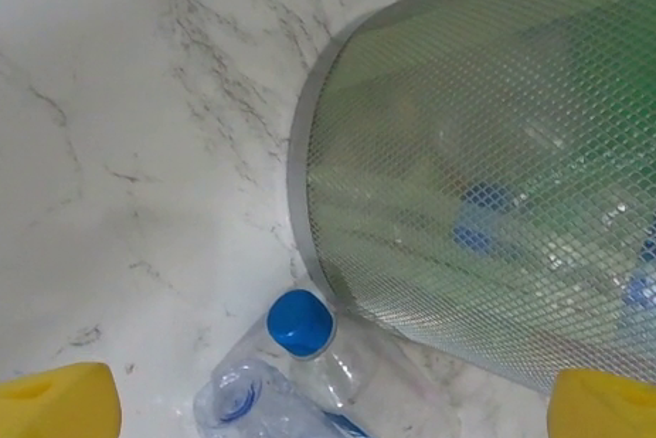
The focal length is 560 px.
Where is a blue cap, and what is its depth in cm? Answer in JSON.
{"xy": [299, 321], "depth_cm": 27.6}
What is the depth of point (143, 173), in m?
0.249
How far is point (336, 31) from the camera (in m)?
0.324
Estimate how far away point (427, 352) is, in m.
0.426
